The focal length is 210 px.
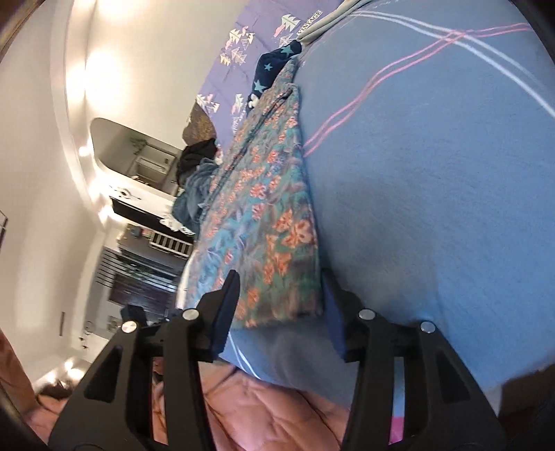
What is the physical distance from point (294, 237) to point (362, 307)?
7.6 centimetres

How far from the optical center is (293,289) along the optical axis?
0.13 meters

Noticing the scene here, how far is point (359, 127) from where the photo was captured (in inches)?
5.12

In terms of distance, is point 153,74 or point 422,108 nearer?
point 422,108

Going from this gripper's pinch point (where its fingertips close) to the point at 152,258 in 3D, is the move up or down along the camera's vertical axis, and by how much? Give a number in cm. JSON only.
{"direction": "down", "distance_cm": 82.0}

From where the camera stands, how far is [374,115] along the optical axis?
0.12 m

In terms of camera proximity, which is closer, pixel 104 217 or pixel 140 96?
pixel 140 96

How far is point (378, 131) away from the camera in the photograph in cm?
11.3

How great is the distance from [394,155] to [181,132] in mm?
2294

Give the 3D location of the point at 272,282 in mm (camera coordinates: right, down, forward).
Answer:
(-3, 45, 150)

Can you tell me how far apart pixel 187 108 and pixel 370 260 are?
2.08 meters

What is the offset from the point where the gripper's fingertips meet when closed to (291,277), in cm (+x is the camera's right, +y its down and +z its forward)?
(0.8, 0.0, 0.4)

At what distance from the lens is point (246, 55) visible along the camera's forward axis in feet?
3.26

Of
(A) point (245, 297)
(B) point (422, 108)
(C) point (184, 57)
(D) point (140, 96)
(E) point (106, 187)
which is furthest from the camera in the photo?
(E) point (106, 187)

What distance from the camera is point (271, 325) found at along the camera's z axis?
13.9 cm

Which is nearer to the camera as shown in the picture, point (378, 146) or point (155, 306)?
point (378, 146)

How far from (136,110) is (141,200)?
6.746ft

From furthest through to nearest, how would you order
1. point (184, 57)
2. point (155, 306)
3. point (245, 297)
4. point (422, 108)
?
point (155, 306), point (184, 57), point (245, 297), point (422, 108)

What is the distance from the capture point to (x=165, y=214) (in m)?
3.50

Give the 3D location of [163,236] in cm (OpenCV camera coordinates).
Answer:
(-243.0, 33.3, 410.9)

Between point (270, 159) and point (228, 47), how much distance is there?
1.40m

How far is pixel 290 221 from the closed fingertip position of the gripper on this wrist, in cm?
4.7

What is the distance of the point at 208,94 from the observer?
4.463 ft

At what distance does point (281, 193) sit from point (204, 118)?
1.62 m

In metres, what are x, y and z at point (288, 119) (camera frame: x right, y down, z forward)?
(0.014, -0.128, 0.250)

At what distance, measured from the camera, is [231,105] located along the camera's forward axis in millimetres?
1235

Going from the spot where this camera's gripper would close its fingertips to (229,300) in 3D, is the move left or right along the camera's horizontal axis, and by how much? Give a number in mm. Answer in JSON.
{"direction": "left", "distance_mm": 24}
